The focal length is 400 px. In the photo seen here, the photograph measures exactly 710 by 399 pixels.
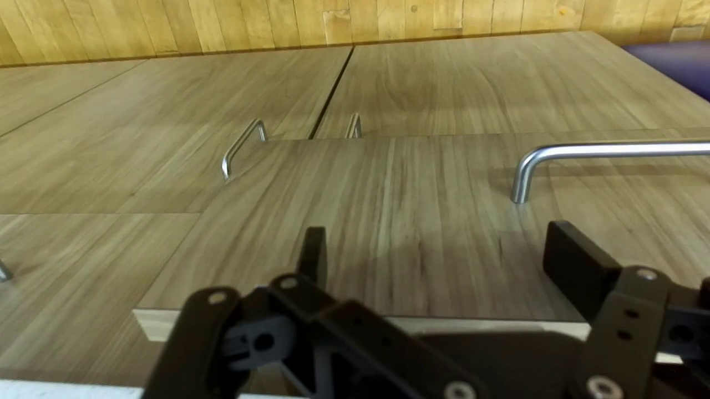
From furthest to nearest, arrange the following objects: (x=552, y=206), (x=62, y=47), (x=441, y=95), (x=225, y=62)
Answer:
(x=62, y=47), (x=225, y=62), (x=441, y=95), (x=552, y=206)

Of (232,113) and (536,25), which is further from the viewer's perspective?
(536,25)

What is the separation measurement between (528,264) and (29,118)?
711mm

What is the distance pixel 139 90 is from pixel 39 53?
52.9cm

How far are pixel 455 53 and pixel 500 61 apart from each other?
87 millimetres

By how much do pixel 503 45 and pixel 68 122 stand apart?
27.00 inches

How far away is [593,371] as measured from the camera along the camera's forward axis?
0.072m

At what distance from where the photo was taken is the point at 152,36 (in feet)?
3.014

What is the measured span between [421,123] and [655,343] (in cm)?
39.8

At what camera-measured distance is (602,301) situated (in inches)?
4.86

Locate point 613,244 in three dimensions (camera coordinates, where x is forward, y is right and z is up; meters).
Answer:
(0.191, 0.120, -0.023)

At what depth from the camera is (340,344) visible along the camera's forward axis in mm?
86

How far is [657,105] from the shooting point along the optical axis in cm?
44.2

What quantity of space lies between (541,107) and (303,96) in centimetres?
31.1

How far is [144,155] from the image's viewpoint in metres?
0.452

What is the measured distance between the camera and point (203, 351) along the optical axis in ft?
0.282

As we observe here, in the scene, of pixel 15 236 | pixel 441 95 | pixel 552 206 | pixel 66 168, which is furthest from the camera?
pixel 441 95

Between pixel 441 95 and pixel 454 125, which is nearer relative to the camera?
pixel 454 125

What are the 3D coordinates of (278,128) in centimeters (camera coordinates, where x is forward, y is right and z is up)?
(48.5, -9.7, 8.0)

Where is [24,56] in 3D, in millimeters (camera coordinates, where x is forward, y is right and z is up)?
(978, -807, 333)

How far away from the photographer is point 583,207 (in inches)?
8.57

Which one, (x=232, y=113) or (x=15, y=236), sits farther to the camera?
(x=232, y=113)

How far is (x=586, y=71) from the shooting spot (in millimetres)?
554
